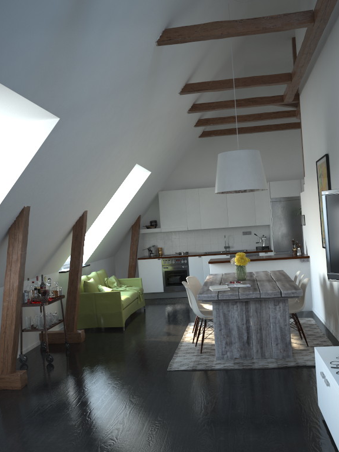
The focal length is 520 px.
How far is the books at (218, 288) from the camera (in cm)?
607.9
